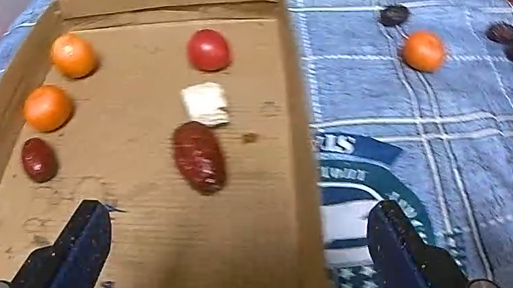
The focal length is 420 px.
If this photo were mirrored top-to-bottom, would the large date at (199, 158) appear on the right or left of the small red date at (38, 160)?
right
To move the small red date at (38, 160) away from the middle of the image, do I slide it right or left?
left
Treated as a south-up map, would the tomato at (208, 49) lie to the north of the large date at (199, 158)?
no
